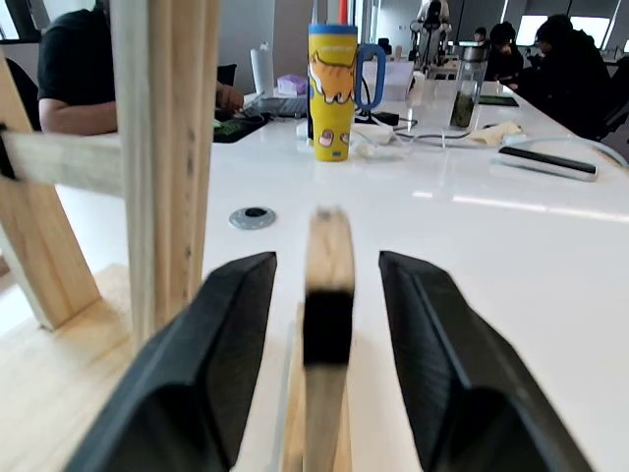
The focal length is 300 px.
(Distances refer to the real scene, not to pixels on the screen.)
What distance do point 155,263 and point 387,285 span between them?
10.9cm

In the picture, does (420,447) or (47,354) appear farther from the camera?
(47,354)

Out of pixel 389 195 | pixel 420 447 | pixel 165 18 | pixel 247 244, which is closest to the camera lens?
pixel 420 447

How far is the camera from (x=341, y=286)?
0.075m

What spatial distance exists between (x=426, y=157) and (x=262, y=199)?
1.168 feet

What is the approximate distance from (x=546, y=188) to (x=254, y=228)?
44.9 cm

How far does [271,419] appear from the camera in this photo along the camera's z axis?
171 mm

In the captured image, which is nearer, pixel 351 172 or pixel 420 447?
pixel 420 447

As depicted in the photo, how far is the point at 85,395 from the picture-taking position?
15.9cm

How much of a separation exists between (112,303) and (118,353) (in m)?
0.052

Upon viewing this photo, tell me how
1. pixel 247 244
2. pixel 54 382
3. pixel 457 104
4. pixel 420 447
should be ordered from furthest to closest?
pixel 457 104 → pixel 247 244 → pixel 54 382 → pixel 420 447

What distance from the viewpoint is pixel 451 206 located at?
41.1 centimetres

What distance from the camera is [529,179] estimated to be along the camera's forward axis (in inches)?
19.50

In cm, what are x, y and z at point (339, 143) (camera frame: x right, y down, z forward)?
(3.9, -20.5, 56.6)

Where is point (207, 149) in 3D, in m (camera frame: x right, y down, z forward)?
(-0.050, -0.046, 0.135)

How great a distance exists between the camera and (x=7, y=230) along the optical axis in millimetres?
168

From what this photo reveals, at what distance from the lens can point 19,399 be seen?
0.508 ft

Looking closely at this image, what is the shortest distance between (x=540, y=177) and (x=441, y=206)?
23.6cm

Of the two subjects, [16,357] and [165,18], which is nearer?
[165,18]

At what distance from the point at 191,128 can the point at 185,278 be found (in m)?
0.074

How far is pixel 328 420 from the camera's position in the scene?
3.67 inches

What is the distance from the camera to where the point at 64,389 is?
0.528 feet

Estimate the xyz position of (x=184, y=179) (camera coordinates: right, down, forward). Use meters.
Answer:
(-0.059, -0.031, 0.130)
